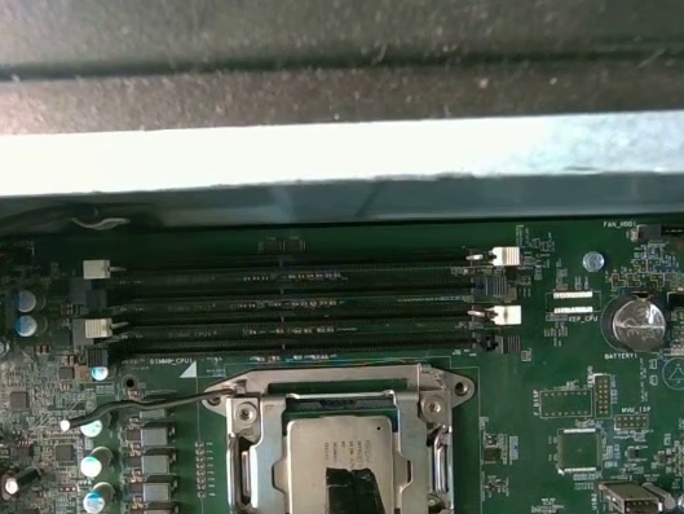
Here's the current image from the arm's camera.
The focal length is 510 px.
Question: Along the viewing direction, how far away is the coin battery at (632, 323)?
(1) 19 cm
(2) 76 cm
(3) 38 cm
Answer: 1

Question: Camera distance of the point at (572, 323)?
(1) 20 cm
(2) 53 cm
(3) 32 cm
(4) 12 cm
Answer: 1

Question: From the camera's point of view, is the cpu cover at (252, 447) more than 39 cm away?
(1) No
(2) Yes
Answer: 1

Question: Which has the lower depth value, the point at (180, 335) or the point at (310, 205)?
(1) the point at (310, 205)
(2) the point at (180, 335)
Answer: 1

Question: Estimate the camera's range to the point at (513, 435).
(1) 20 cm
(2) 6 cm
(3) 3 cm
(4) 11 cm
Answer: 1

Question: Depth estimate for the point at (274, 483), please.
(1) 161 cm
(2) 78 cm
(3) 38 cm
(4) 18 cm
Answer: 4

